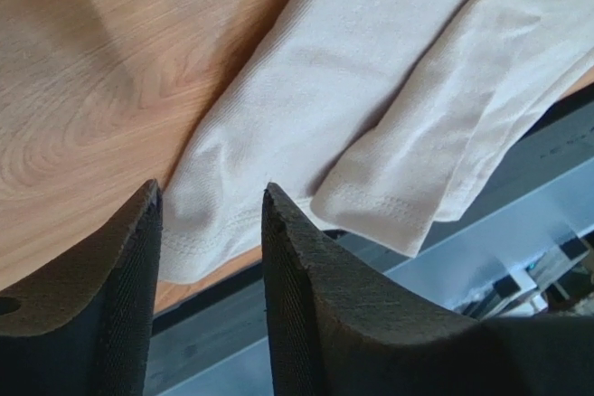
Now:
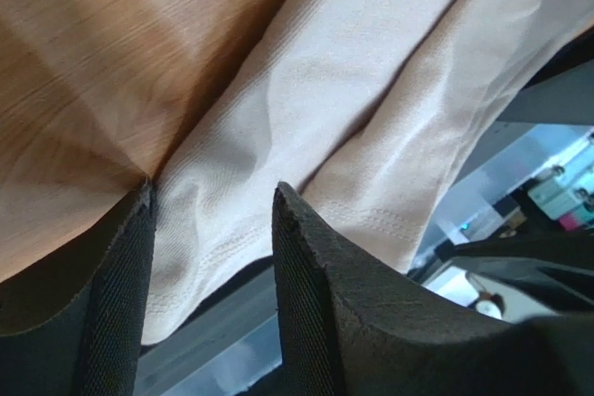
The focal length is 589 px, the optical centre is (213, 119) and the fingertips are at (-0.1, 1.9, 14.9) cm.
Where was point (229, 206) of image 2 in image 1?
[253, 171]
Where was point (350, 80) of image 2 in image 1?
[359, 73]
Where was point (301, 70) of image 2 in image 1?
[308, 55]
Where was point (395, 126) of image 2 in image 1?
[404, 120]
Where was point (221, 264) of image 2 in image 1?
[249, 228]
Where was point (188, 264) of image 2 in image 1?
[215, 213]
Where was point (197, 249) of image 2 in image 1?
[224, 203]
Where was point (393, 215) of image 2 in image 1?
[405, 204]
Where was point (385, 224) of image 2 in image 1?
[397, 211]
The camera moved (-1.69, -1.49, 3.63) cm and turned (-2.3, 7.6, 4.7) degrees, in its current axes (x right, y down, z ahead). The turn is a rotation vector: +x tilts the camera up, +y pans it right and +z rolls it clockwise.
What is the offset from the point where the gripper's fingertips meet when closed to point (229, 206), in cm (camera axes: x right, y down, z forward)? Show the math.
Match in image 1: (253, 171)
Lens distortion: small
Without the rotation = (253, 171) rotated by (2.3, -7.6, -4.7) degrees = (178, 147)
Shift in y = 147 − 206 = -59 px
Pixels from centre = 147 − 119 = 28 px
Depth = (focal length × move down − pixels from centre × move ahead) / shift = (589 × (-1.49) − 28 × 3.63) / (-59) = (-877.61 − 101.64) / (-59) = -979.25 / (-59) = 16.6 cm
Right of the camera = (x − centre x) × depth / focal length = (229 − 213) × 16.6 / 589 = 0.5 cm
Down from the camera = (y − centre y) × depth / focal length = (206 − 119) × 16.6 / 589 = 2.5 cm
Offset = (right, down, depth) − fingertips = (0.5, 2.5, 16.6) − (-0.1, 1.9, 14.9) = (0.6, 0.6, 1.7) cm
Between the fingers? maybe
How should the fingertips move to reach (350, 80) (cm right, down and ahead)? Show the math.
Match in image 1: (359, 73)
Lens distortion: small
Without the rotation = (359, 73) rotated by (2.3, -7.6, -4.7) degrees = (274, 42)
Shift in x = 274 − 350 = -76 px
Pixels from centre = 274 − 213 = 61 px
Depth = (focal length × move right − pixels from centre × move ahead) / shift = (589 × (-1.69) − 61 × 3.63) / (-76) = (-995.41 − 221.43) / (-76) = -1216.84 / (-76) = 16.0 cm
Right of the camera = (x − centre x) × depth / focal length = (350 − 213) × 16.0 / 589 = 3.7 cm
Down from the camera = (y − centre y) × depth / focal length = (80 − 119) × 16.0 / 589 = -1.1 cm
Offset = (right, down, depth) − fingertips = (3.7, -1.1, 16.0) − (-0.1, 1.9, 14.9) = (3.8, -3.0, 1.1) cm
Between the fingers? no
